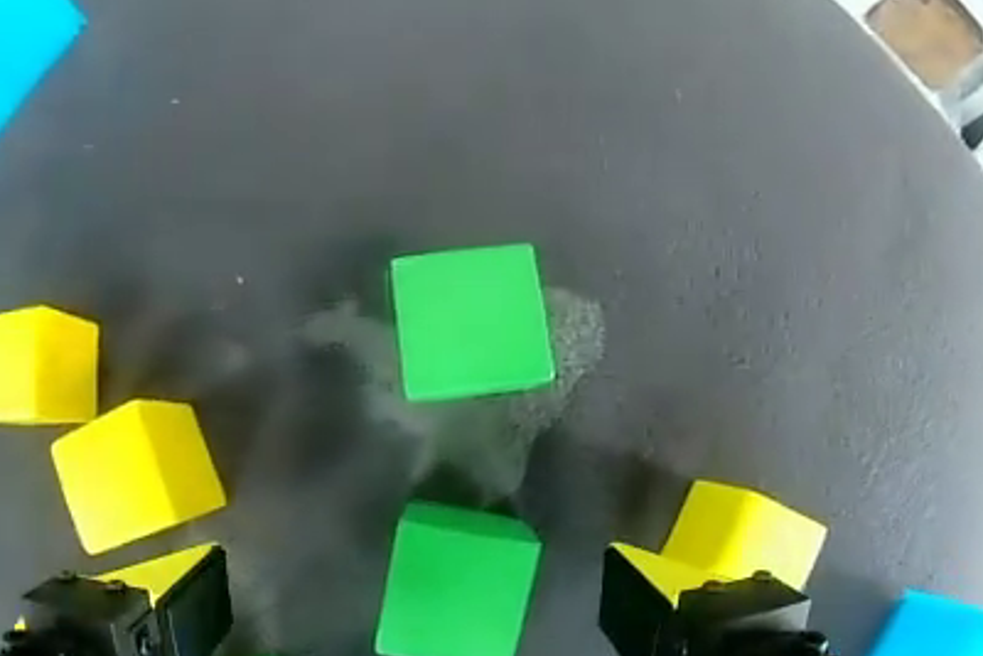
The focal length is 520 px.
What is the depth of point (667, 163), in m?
0.127
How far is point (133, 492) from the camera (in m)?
0.097
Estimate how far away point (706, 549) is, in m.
0.099
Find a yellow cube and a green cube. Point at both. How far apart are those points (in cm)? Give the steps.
Yellow cube: pixel (136, 472), depth: about 9.8 cm
Green cube: pixel (470, 303), depth: about 9.9 cm
Offset in the image plane: about 8.0 cm
Depth offset = 9.9 - 9.8 = 0.1 cm
Total distance = sqrt(offset in the image plane^2 + depth offset^2) = sqrt(8.0^2 + 0.1^2) = 8.0 cm
